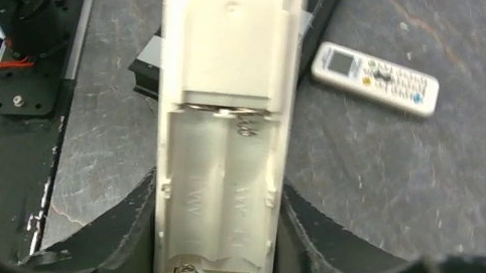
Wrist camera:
Q1. Please tell me how long the remote is. Measure in mm. Tell me briefly.
A1. About 130 mm, I think.

Q2. What depth does the camera see the remote at? Measure in mm. Answer in a sentence.
A2. I'd say 461 mm.

